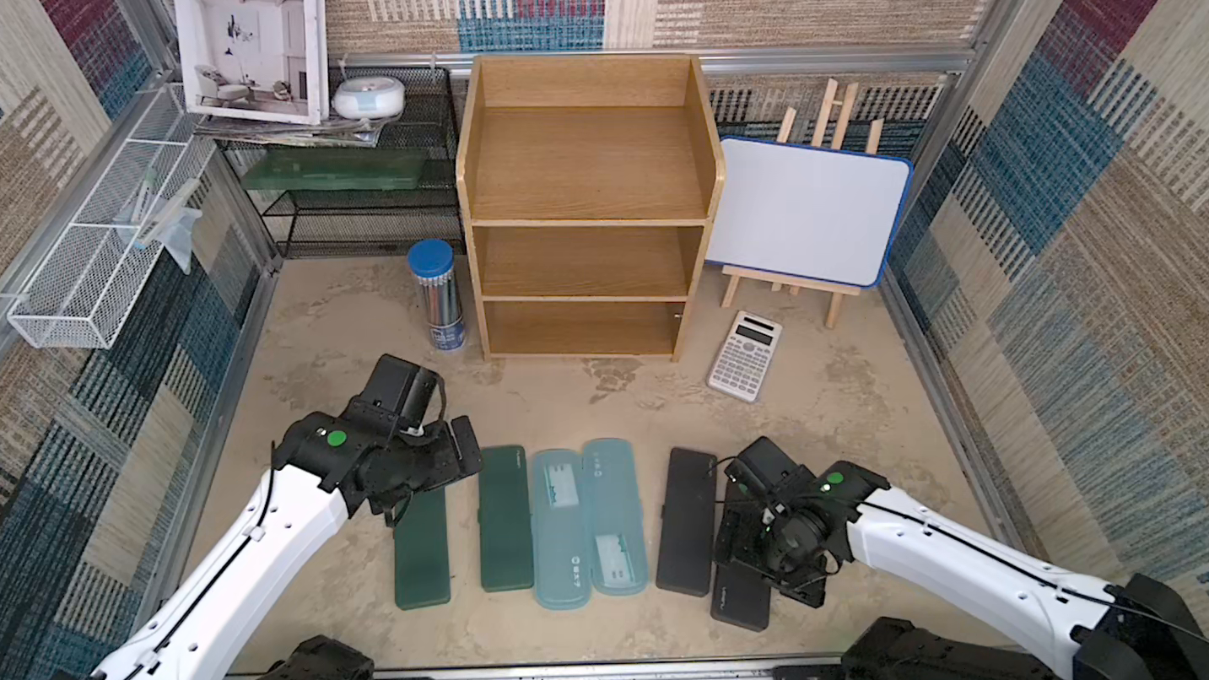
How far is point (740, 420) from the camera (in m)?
1.00
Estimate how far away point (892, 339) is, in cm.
110.5
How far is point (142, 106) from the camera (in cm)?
87.5
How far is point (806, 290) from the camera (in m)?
1.07
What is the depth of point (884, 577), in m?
0.85
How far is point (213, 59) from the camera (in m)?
0.82
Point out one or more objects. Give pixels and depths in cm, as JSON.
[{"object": "blue lid cylindrical canister", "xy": [431, 261], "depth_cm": 93.8}, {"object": "green tray on rack", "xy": [280, 169], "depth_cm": 100.8}, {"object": "black wire rack", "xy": [406, 191], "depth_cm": 95.9}, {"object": "white wire basket", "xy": [73, 299], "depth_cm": 70.8}, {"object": "white round device", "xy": [360, 98], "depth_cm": 87.5}, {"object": "whiteboard on wooden easel", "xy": [823, 216], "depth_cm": 101.1}]
